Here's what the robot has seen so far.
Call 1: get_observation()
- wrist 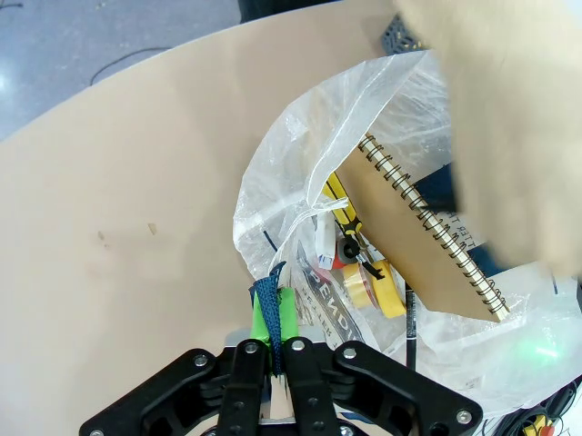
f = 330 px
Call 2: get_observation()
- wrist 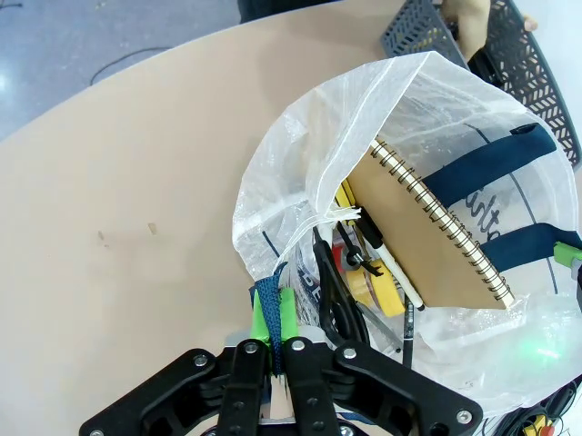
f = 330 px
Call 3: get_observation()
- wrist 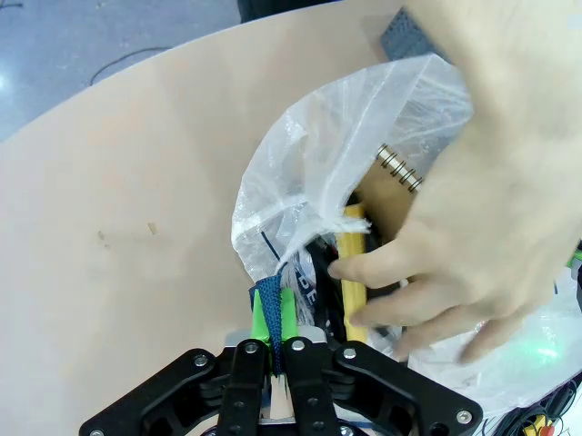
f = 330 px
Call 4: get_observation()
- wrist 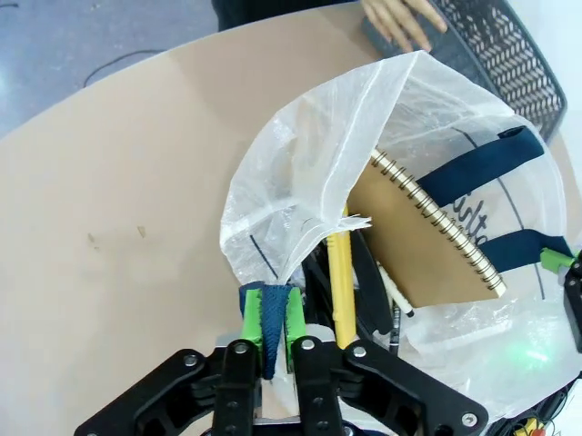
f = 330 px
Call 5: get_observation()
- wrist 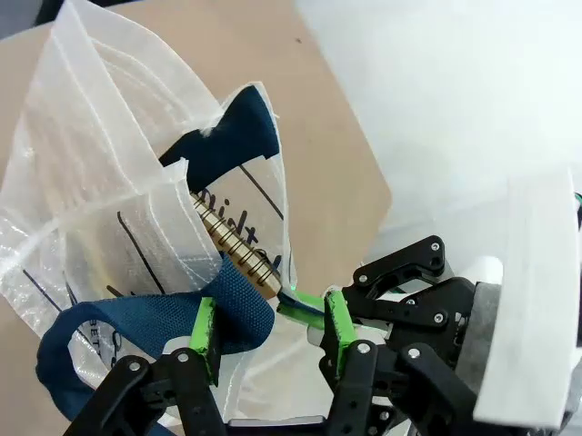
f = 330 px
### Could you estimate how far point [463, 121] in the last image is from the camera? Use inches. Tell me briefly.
Roughly 42.4 in from the viewpoint.

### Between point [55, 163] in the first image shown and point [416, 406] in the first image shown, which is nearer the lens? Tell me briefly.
Point [416, 406] in the first image shown is nearer.

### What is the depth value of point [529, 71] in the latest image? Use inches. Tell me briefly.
Roughly 32.1 in.

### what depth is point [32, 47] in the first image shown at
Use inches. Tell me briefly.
The camera is 40.8 in from point [32, 47] in the first image shown.

